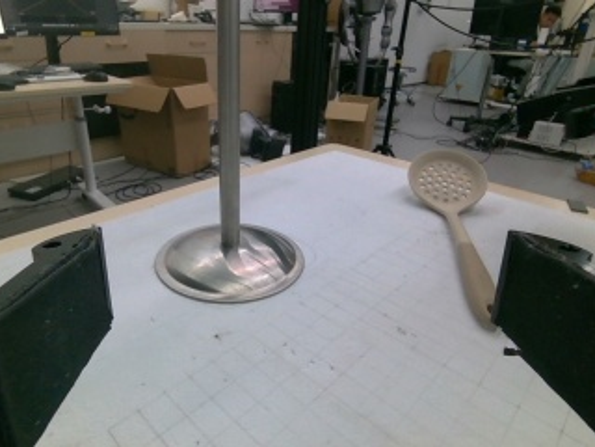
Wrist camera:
- Taking the surface at (408, 231) as the reference, how far behind it is the surface at (173, 62) in depth? I need it in m. No need to be exact. Digits only.
= 1.9
- Tell me how much more distant the surface at (52, 189) is than the surface at (80, 356). I need it in m. No need to be exact. Digits only.
= 1.9
- The surface at (188, 170) or the surface at (144, 352): which one is farther away from the camera?
= surface at (188, 170)
